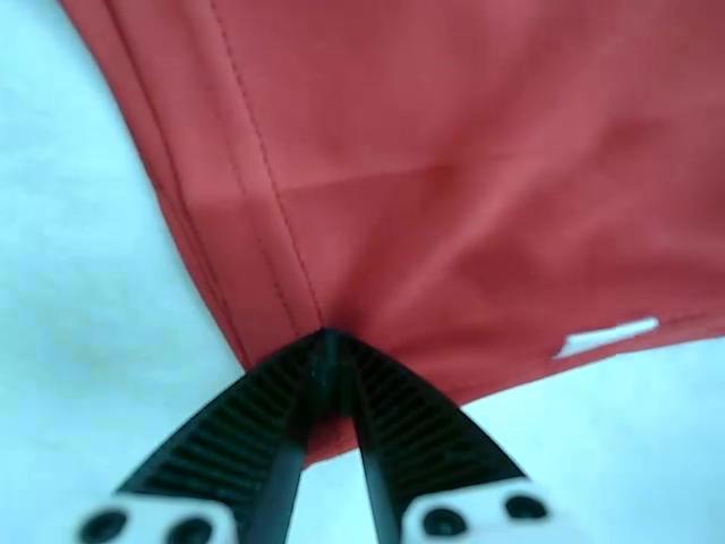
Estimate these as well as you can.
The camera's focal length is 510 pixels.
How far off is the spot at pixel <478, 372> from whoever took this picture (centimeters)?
13
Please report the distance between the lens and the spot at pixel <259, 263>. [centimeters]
12
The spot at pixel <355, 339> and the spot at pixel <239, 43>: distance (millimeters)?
69
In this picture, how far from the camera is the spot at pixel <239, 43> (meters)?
0.10
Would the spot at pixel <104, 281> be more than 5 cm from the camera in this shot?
Yes.
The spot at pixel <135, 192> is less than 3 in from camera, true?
No.
